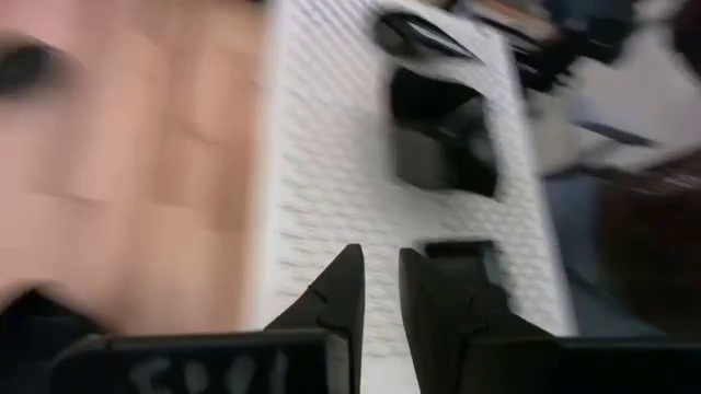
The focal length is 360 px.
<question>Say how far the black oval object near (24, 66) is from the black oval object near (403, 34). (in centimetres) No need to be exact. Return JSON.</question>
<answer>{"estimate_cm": 33}</answer>
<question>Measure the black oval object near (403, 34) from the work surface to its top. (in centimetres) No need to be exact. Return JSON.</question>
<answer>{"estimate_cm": 2}</answer>
